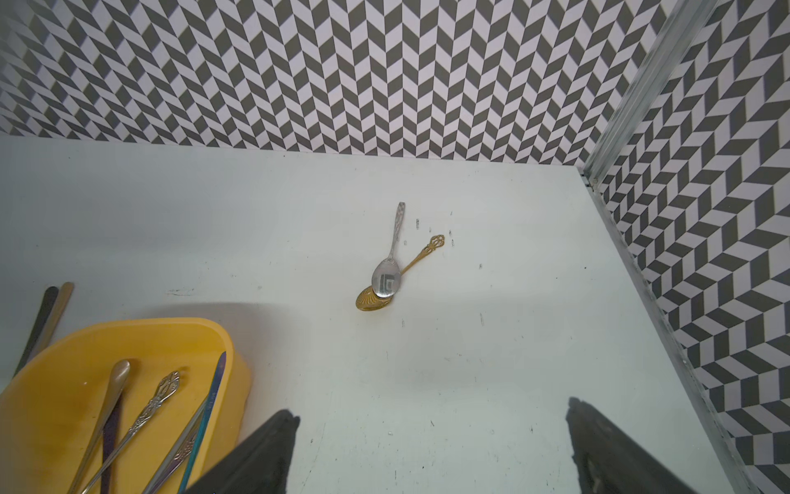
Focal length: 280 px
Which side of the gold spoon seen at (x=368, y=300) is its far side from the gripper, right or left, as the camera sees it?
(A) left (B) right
A
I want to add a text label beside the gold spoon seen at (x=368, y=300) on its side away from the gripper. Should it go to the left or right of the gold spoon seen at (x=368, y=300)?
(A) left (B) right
A
